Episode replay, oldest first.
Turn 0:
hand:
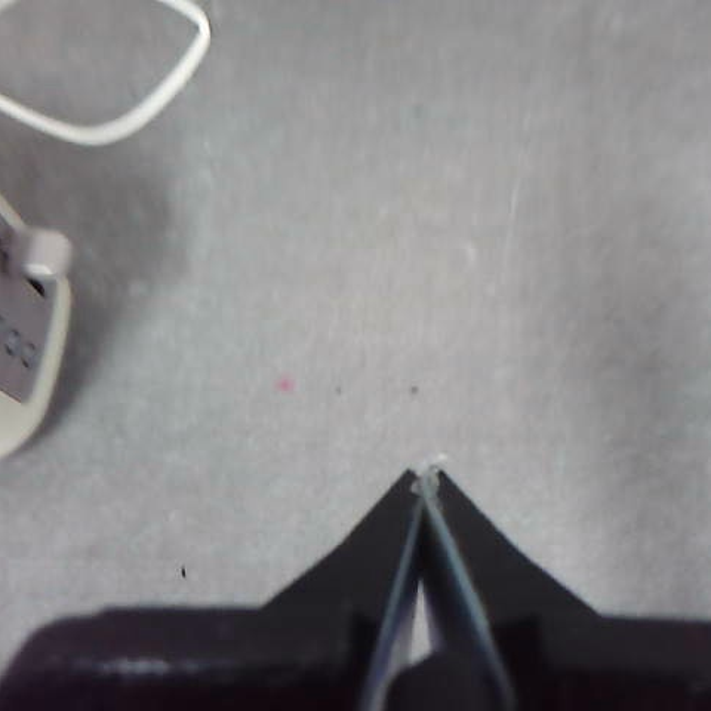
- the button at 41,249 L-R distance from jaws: Left: 197 mm
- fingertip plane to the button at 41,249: 218 mm
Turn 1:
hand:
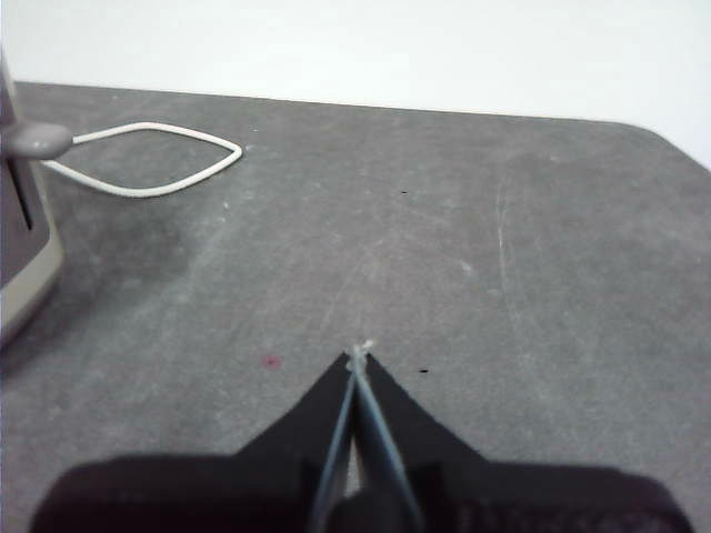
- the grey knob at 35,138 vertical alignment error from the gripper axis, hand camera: Up: 38 mm
